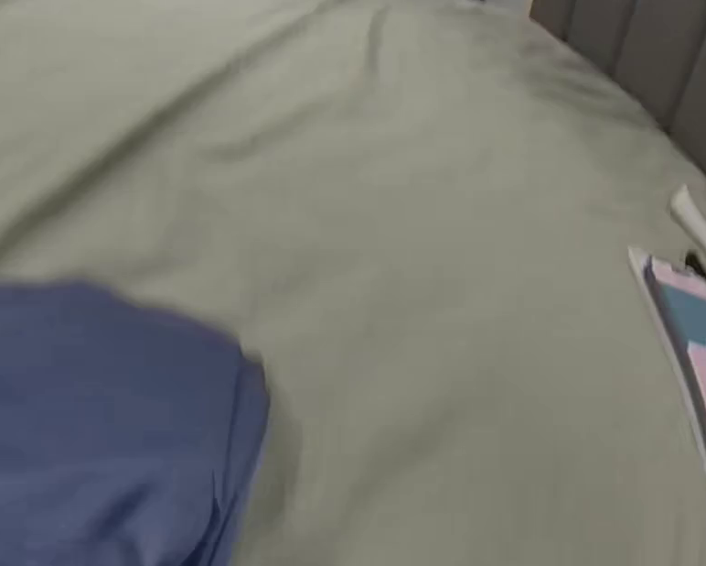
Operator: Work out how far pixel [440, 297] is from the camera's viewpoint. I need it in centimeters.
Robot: 28.7 centimeters
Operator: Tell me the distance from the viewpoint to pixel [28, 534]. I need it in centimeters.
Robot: 14.2 centimeters
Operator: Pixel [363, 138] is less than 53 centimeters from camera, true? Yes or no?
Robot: Yes
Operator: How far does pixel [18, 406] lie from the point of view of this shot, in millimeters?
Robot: 177 millimeters
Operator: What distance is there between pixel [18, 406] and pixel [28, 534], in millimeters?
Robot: 59 millimeters
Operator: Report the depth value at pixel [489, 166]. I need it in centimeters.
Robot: 42.3 centimeters
